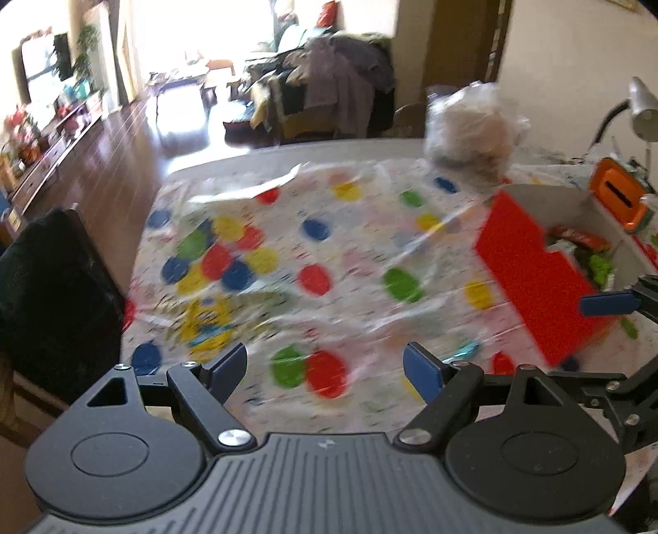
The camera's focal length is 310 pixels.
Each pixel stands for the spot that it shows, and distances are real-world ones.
Measure the spot at x=205, y=316 to the spot at x=255, y=459, straight line. The direct distance between the spot at x=205, y=316 and the spot at x=255, y=459 works out to 26.8 cm.
Estimate the camera's range to the spot at x=574, y=208. The z-distance from the camera to the spot at x=574, y=208 is 40.2 cm.
Along the viewing direction, how far away is the spot at x=519, y=219? The distance from the camera to the spot at x=519, y=219 is 30.6 cm.
Judging by depth only, is the spot at x=205, y=316 nearer to the viewer than the spot at x=137, y=213? Yes
Compute the depth of the spot at x=79, y=189 in camera coordinates. The spot at x=79, y=189 is at a depth of 189.8 cm.
Let me know the depth of the spot at x=339, y=300. The picture puts the spot at x=339, y=300 at a depth of 33.2 cm.
What is the depth value of the spot at x=255, y=459? The camera sees the spot at x=255, y=459 at a depth of 5.3 cm.
